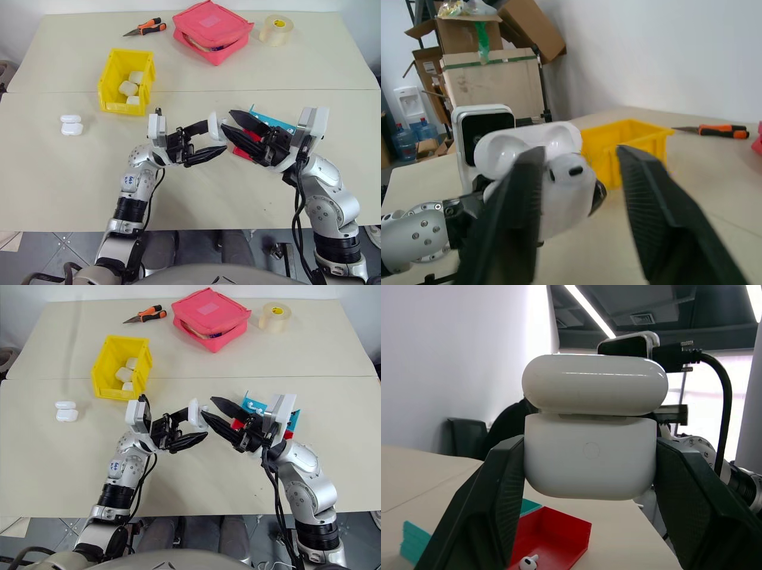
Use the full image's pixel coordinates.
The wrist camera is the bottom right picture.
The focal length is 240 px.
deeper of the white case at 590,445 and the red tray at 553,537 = red tray
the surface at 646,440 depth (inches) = 3
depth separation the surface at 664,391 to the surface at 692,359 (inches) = 3
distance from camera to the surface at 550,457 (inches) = 3
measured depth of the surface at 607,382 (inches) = 3
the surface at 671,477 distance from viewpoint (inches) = 3
